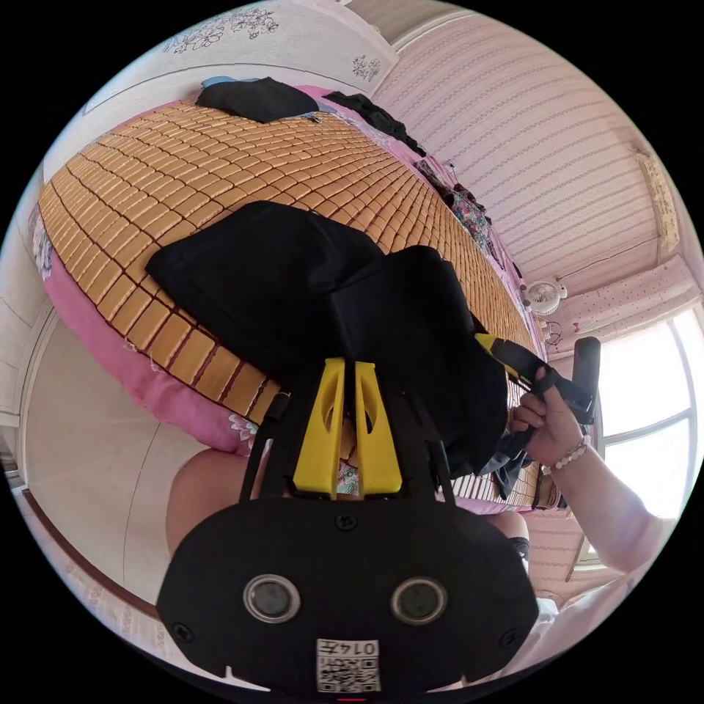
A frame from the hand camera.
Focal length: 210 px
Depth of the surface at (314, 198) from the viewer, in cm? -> About 29.2cm.
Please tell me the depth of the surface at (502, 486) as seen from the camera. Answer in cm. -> Maybe 40.8cm.
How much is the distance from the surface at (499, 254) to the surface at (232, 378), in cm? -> Around 178.7cm, point to point.
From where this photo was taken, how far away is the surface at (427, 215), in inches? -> Looks like 21.6in.
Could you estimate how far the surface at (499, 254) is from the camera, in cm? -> It's 122.0cm away.
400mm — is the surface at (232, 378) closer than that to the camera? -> yes
